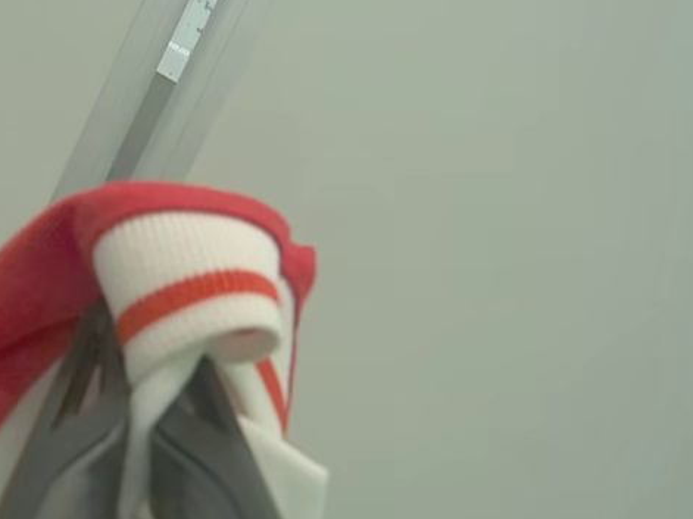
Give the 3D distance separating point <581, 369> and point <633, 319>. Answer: 0.077 m
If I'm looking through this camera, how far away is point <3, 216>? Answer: 0.480 m
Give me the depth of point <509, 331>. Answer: 0.768 m
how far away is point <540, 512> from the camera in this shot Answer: 0.852 m
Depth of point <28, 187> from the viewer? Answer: 0.486 m
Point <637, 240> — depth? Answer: 0.839 m
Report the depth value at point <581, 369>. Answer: 0.839 m
